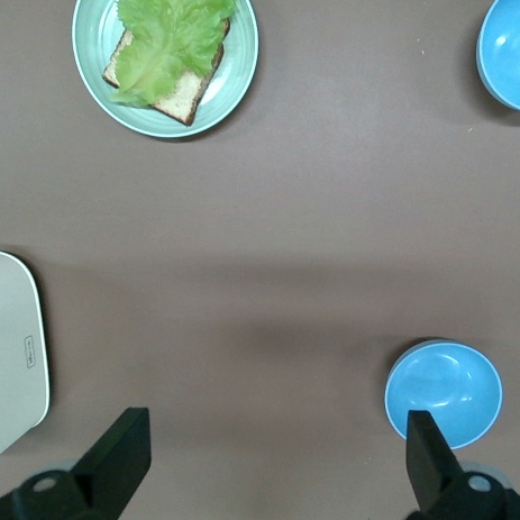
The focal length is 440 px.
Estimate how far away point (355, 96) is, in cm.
49.4
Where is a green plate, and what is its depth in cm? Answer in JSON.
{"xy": [98, 28], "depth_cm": 47.7}
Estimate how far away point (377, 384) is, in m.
0.554
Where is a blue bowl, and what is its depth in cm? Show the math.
Pixel: (440, 376)
Edges: (387, 380), (500, 406)
Span in pixels = √((500 − 387)² + (406 − 380)²) = 116 px
True span ≈ 13.1 cm
Depth = focal length × true span / span in pixels = 440 × 13.1 / 116 = 49.7 cm
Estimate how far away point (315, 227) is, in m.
0.521
